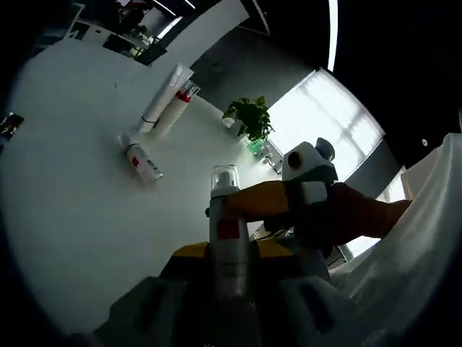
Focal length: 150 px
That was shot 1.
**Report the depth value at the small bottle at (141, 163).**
~23 centimeters.

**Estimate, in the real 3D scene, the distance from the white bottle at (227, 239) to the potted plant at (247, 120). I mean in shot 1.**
~105 centimeters.

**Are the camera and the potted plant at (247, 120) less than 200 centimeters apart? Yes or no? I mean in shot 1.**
Yes.

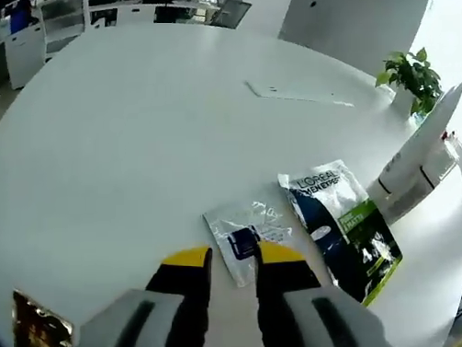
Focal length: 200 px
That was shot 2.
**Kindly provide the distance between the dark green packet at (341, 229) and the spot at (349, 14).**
~297 centimeters.

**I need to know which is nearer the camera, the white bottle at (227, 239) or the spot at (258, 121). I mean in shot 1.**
The white bottle at (227, 239).

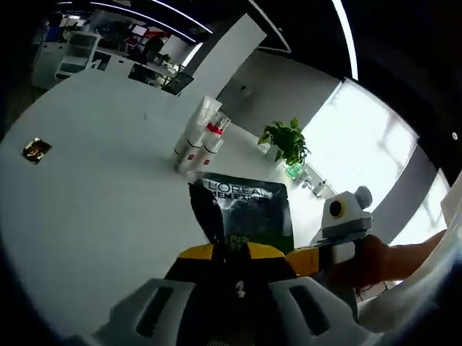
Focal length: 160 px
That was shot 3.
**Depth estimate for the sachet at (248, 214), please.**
~14 centimeters.

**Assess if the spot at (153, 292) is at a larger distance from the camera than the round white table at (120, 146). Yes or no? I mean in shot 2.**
No.

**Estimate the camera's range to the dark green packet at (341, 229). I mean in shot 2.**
~16 centimeters.

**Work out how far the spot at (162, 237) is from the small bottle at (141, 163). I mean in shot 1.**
~13 centimeters.

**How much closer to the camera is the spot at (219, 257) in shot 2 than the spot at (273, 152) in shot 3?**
94 centimeters.

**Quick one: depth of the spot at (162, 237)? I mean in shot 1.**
~20 centimeters.

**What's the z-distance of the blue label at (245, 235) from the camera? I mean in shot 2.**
~14 centimeters.

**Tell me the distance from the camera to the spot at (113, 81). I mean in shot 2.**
~23 centimeters.

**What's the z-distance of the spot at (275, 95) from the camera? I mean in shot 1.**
~235 centimeters.

